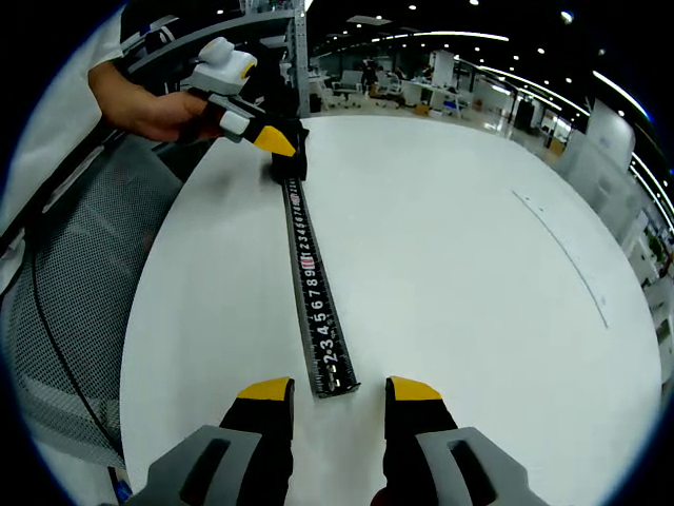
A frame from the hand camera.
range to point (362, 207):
25.2 cm.
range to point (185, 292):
17.6 cm.
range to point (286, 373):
13.3 cm.
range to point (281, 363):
13.8 cm.
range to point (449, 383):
12.4 cm.
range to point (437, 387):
12.3 cm.
